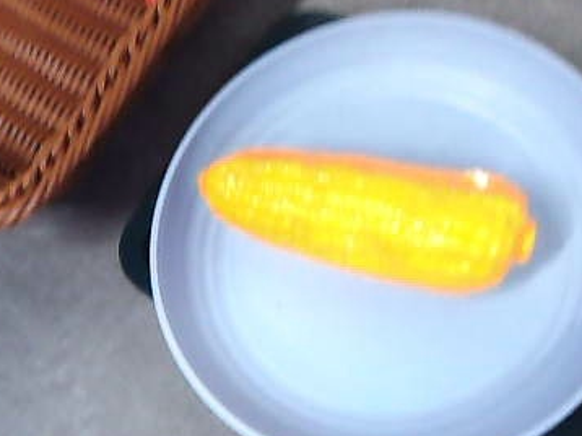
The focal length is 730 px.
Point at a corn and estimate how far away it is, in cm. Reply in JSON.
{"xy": [439, 228], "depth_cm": 27.5}
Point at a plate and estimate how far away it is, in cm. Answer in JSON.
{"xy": [360, 378], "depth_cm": 31.4}
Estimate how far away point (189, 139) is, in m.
0.330
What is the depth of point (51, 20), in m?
0.393
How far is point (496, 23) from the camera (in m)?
0.345
